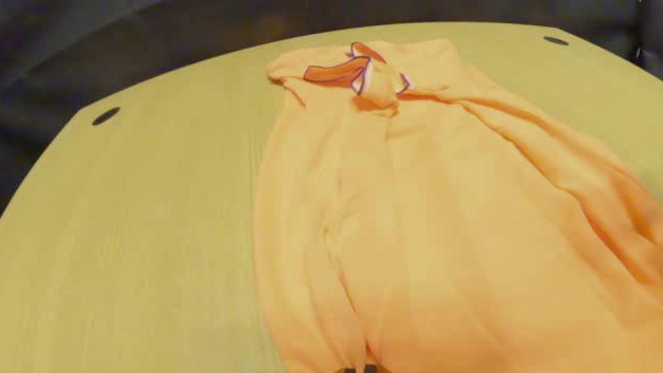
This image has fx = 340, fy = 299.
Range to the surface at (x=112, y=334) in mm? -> 172 millimetres
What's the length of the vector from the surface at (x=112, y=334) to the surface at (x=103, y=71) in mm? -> 683 millimetres
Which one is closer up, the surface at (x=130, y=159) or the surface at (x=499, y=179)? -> the surface at (x=499, y=179)
